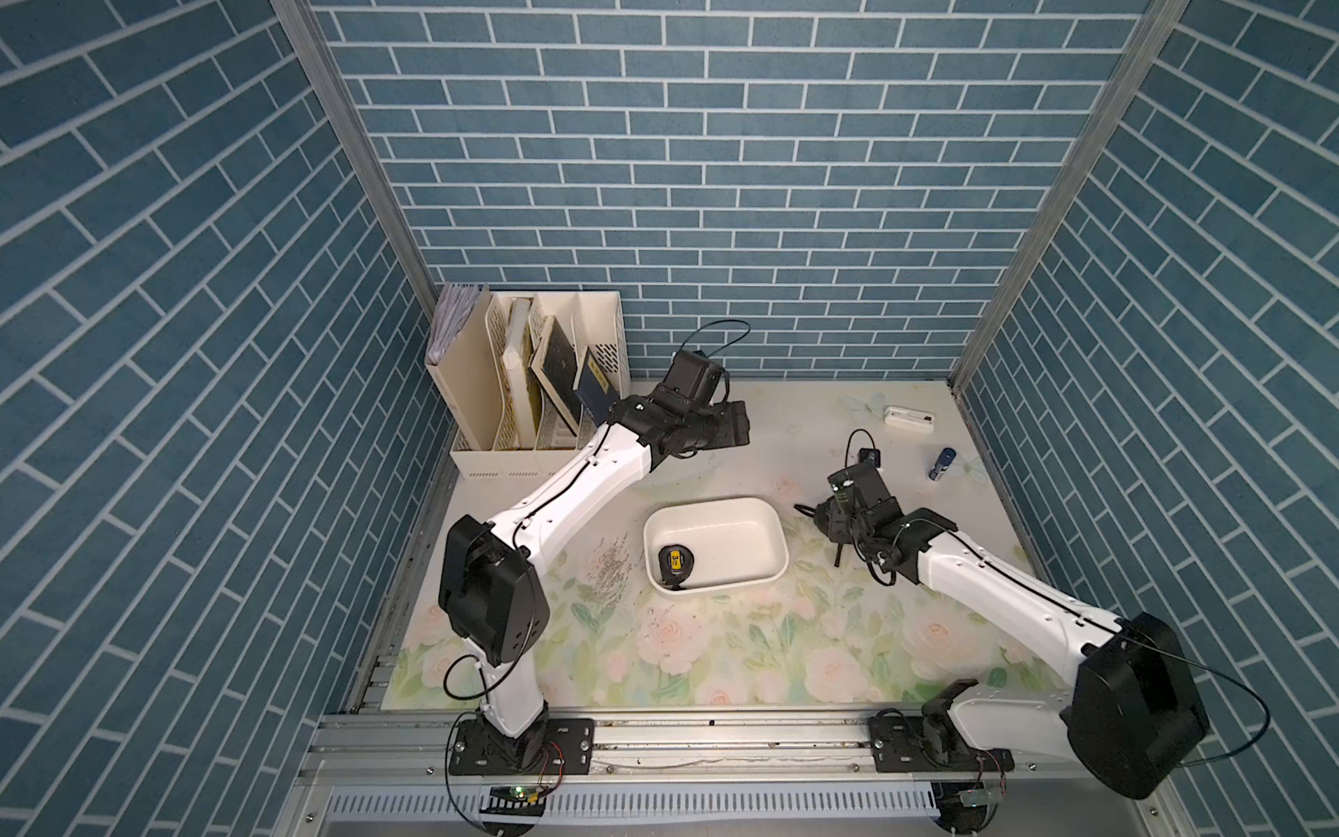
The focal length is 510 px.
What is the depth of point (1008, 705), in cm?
57.0
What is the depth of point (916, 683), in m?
0.82
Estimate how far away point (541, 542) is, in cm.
47.5
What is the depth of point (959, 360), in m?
1.24
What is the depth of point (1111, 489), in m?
0.82
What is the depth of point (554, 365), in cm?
100.6
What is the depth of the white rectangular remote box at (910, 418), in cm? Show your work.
Opposite edges: (883, 413), (936, 422)
Real size ≈ 11.8 cm
Size in the image = √((936 − 883)² + (422 − 413)²) = 54 px
Depth = focal length × real size ÷ size in the image = 510 × 11.8 ÷ 54 = 111.4 cm
